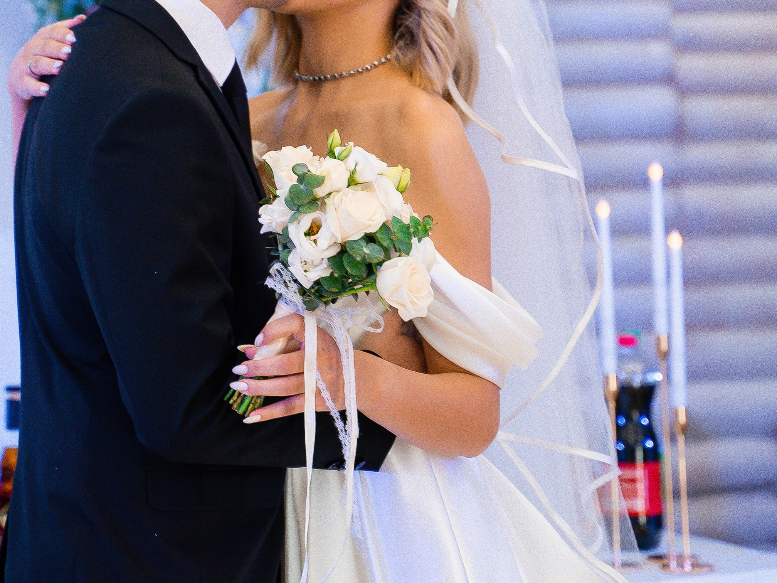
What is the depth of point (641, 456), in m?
4.764
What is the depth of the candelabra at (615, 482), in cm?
458.9
